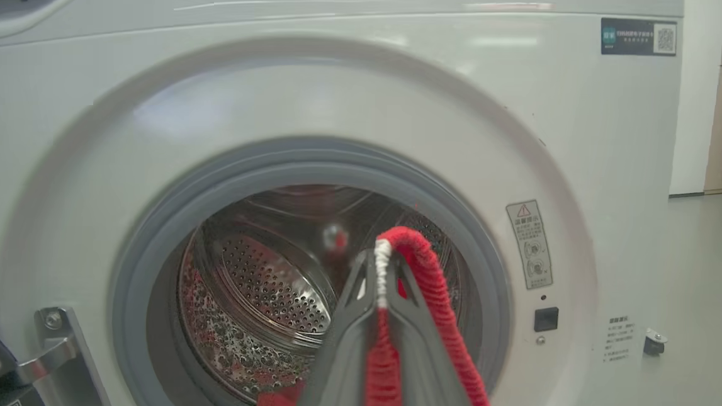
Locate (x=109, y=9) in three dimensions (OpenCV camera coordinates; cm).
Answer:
(-13.9, -10.7, 17.5)

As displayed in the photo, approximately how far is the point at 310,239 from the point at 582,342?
0.42m

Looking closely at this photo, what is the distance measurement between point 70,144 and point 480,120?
26.5 cm

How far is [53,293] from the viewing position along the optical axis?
0.22m

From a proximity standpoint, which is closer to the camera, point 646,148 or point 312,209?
point 646,148

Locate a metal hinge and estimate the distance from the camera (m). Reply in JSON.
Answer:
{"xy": [53, 355], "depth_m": 0.219}

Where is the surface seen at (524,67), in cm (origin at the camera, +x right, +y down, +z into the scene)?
(10.7, -8.9, 20.1)

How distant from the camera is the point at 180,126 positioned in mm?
203

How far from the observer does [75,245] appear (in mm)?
212

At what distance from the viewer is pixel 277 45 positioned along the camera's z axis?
192 millimetres

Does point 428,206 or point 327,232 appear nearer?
point 428,206

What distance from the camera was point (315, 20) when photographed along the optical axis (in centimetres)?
19.0

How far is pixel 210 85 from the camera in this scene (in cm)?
19.6

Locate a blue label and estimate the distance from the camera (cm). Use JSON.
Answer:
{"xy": [638, 36], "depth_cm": 20.4}

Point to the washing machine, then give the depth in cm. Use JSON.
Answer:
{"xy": [538, 111], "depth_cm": 20.9}

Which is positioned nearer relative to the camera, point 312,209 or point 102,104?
point 102,104

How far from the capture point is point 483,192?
0.23m

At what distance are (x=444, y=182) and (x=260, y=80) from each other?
0.14 m

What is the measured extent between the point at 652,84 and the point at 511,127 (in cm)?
11.3

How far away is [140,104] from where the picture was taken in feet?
0.64
